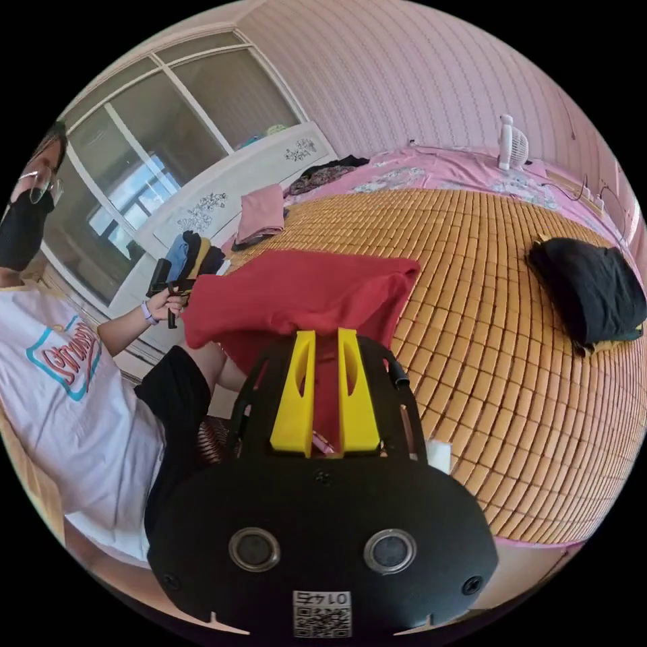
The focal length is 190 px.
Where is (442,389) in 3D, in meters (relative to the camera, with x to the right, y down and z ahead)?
(0.162, 0.082, 0.225)

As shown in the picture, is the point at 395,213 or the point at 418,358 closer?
the point at 418,358

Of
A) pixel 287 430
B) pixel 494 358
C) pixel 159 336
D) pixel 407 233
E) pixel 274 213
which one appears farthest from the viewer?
pixel 159 336

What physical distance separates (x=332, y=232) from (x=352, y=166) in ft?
3.422

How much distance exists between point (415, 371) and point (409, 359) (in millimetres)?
21

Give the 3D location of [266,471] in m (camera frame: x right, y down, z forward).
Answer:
(-0.017, 0.042, 0.045)

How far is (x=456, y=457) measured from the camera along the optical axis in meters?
0.170

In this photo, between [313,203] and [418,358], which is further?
[313,203]

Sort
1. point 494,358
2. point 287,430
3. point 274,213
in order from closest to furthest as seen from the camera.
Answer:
point 287,430, point 494,358, point 274,213

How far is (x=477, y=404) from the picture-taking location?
0.628ft

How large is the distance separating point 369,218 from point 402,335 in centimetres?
45.6

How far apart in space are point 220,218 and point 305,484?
61.84 inches

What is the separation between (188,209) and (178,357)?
1186 millimetres

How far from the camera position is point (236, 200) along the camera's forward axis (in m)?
1.134

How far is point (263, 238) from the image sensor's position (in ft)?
2.705

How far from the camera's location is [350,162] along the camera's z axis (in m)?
1.113

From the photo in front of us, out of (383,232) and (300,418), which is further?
(383,232)

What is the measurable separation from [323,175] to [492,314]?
1350mm

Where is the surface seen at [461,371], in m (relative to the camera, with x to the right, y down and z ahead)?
(0.194, 0.059, 0.223)

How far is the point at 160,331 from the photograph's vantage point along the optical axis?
1.163 meters

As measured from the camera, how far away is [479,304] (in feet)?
0.846

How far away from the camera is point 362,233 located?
518 millimetres

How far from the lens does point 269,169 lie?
1.182m
